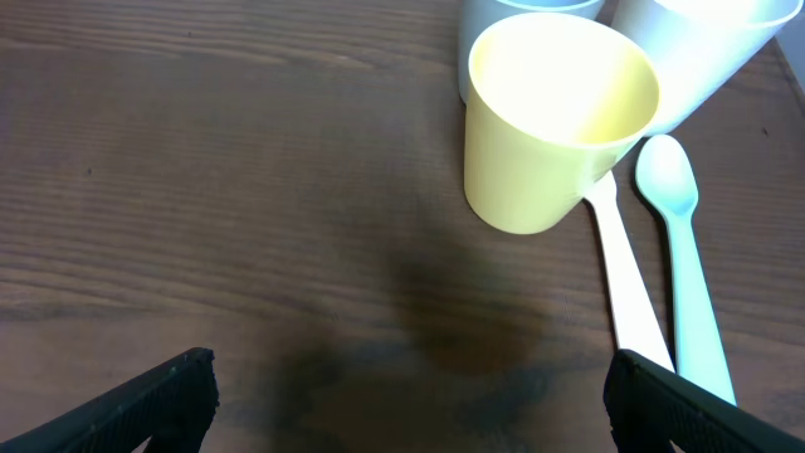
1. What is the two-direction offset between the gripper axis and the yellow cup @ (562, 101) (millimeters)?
Right 80 mm / up 39 mm
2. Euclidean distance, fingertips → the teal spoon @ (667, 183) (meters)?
0.208 m
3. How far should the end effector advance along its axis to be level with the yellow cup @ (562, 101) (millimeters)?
141 mm
